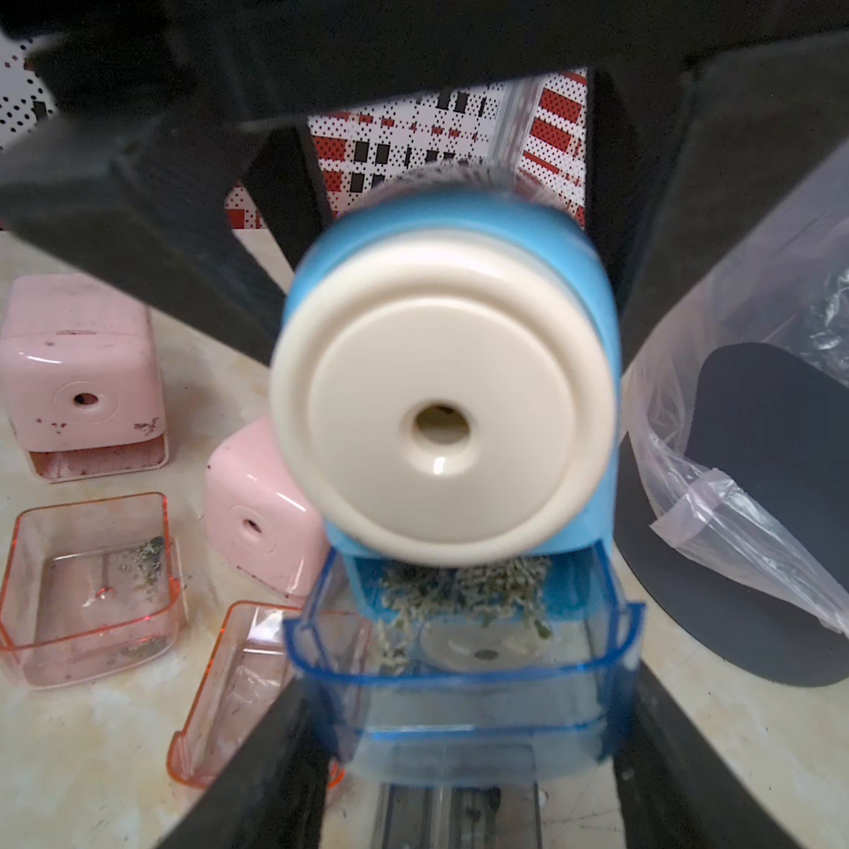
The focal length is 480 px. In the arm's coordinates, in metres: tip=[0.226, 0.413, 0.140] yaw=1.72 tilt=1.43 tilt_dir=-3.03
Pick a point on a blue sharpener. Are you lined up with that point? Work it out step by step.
Blue sharpener: at (446, 397)
Spot straight below the gripper: (469, 701)
Gap right in the image ≈ -0.021 m
Gap up in the image ≈ 0.004 m
Image right, in the arm's axes = (cos(yaw), sin(yaw)) = (cos(1.72), sin(1.72)) = (-0.149, 0.989)
Image up, in the arm's axes = (-sin(yaw), cos(yaw)) = (-0.989, -0.149)
Move = gap right * image right + gap up * image up = -0.021 * (-0.149, 0.989) + 0.004 * (-0.989, -0.149) = (-0.001, -0.021) m
New position = tip + move = (0.226, 0.413) + (-0.001, -0.021) = (0.225, 0.392) m
Length of the move = sqrt((-0.001)^2 + (-0.021)^2) = 0.021 m
Lined up (within 0.02 m)? 0.021 >= 0.02, so no
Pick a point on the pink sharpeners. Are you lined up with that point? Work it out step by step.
Pink sharpeners: at (81, 374)
Spot straight below the gripper: (469, 701)
Gap right in the image ≈ -0.155 m
Gap up in the image ≈ 0.125 m
Image right, in the arm's axes = (cos(yaw), sin(yaw)) = (cos(1.72), sin(1.72)) = (-0.149, 0.989)
Image up, in the arm's axes = (-sin(yaw), cos(yaw)) = (-0.989, -0.149)
Move = gap right * image right + gap up * image up = -0.155 * (-0.149, 0.989) + 0.125 * (-0.989, -0.149) = (-0.101, -0.172) m
New position = tip + move = (0.226, 0.413) + (-0.101, -0.172) = (0.125, 0.241) m
Length of the move = sqrt((-0.101)^2 + (-0.172)^2) = 0.199 m
Lined up (within 0.02 m)? 0.199 >= 0.02, so no
